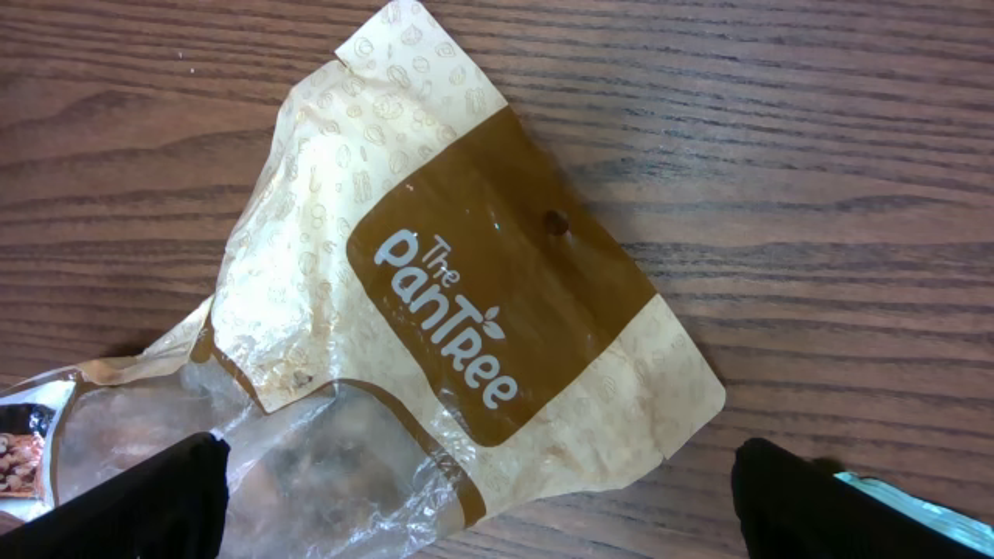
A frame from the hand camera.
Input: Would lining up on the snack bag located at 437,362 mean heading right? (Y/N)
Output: N
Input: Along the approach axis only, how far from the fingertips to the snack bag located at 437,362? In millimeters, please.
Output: 42 mm
